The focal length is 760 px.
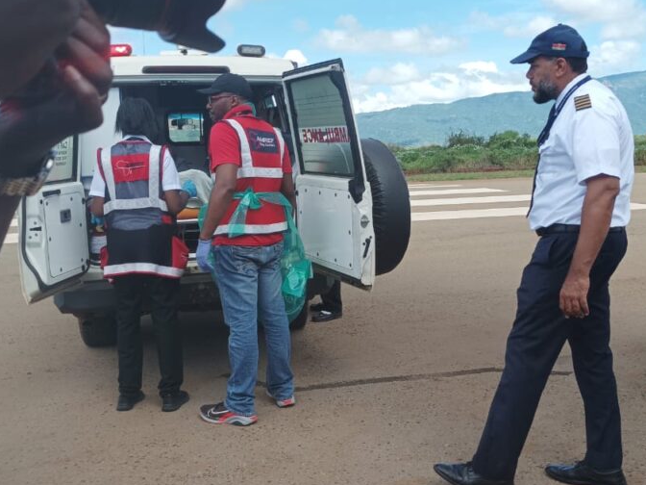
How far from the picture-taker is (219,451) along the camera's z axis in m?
4.09

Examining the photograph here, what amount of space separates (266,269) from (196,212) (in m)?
1.71

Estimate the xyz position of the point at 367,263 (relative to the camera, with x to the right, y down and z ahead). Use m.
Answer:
(0.29, 0.13, 4.83)

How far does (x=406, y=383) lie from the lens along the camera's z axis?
5062mm

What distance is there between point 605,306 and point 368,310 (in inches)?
144

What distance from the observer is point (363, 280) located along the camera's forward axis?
4.83 metres

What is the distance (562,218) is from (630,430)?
1.57 m

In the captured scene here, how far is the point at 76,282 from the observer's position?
5.18 metres

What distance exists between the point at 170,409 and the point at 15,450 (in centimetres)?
93

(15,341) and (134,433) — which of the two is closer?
(134,433)

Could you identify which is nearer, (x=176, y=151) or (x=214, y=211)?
(x=214, y=211)

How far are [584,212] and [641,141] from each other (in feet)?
122

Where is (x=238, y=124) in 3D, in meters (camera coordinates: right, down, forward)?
(-0.51, -0.71, 4.57)

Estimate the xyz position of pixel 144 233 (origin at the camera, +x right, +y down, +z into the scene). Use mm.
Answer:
(-1116, -57, 4752)

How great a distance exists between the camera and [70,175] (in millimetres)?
5631

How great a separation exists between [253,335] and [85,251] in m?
1.49

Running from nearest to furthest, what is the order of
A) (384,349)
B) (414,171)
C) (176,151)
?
(384,349), (176,151), (414,171)

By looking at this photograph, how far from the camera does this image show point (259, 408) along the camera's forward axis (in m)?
4.74

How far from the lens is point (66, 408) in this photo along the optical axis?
4.81m

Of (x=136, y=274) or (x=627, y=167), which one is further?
(x=136, y=274)

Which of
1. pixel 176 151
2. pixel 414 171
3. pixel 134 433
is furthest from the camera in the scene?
pixel 414 171

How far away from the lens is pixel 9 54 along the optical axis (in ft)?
1.99

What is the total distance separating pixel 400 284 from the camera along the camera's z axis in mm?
8090
